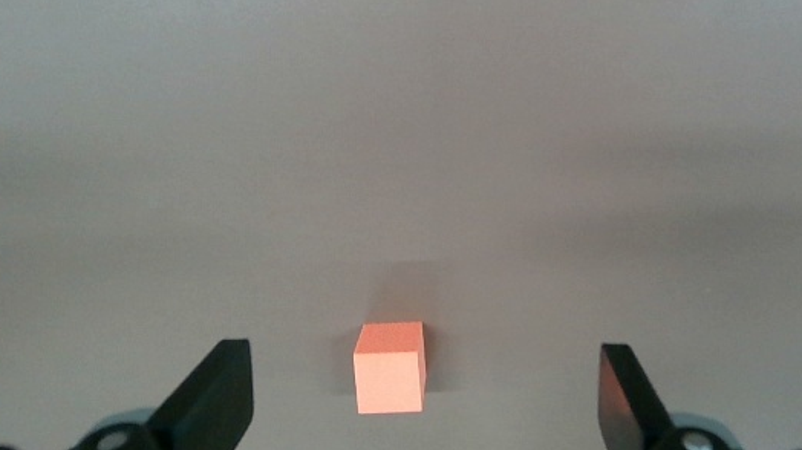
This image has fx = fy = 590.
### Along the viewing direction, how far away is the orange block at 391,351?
Looking through the camera, the orange block at 391,351 is about 54.7 cm away.

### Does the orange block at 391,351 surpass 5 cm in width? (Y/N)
Y

